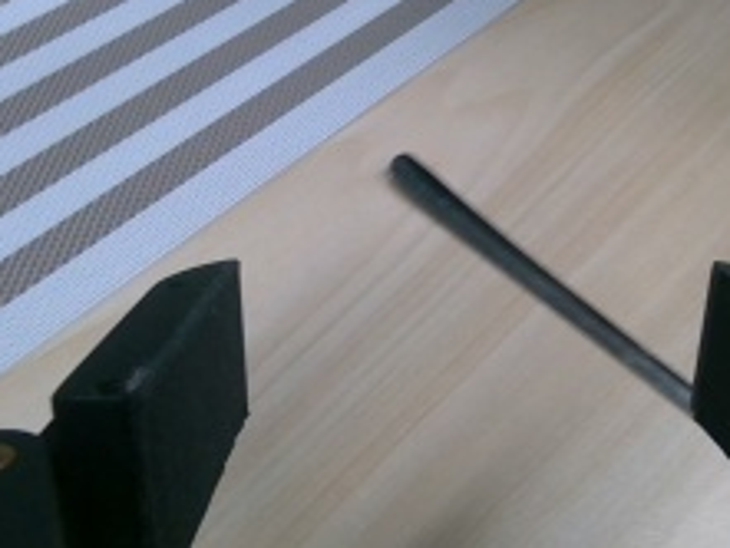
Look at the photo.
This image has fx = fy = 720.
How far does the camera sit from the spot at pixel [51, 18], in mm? about 224 millimetres
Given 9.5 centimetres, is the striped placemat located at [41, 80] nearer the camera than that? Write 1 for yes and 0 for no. 0
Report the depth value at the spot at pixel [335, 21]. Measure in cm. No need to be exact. about 23 centimetres
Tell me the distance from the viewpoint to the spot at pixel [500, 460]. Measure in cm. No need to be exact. about 16 centimetres
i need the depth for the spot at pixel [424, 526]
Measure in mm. about 155 millimetres
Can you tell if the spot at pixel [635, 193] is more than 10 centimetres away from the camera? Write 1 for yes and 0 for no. 1
